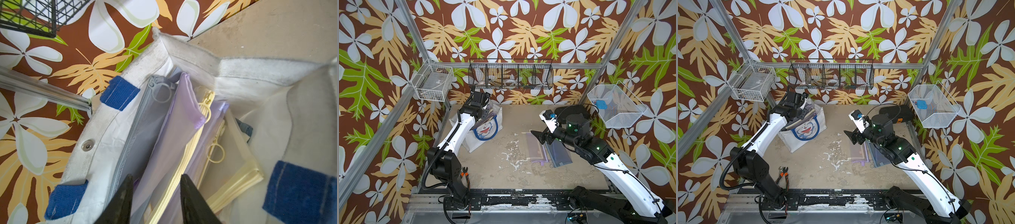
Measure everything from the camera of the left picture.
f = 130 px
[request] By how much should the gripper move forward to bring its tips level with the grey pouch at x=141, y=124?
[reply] 8.7 cm
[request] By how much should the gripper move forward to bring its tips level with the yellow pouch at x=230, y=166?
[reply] 3.5 cm
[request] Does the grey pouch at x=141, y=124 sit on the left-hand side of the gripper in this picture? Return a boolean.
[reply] True
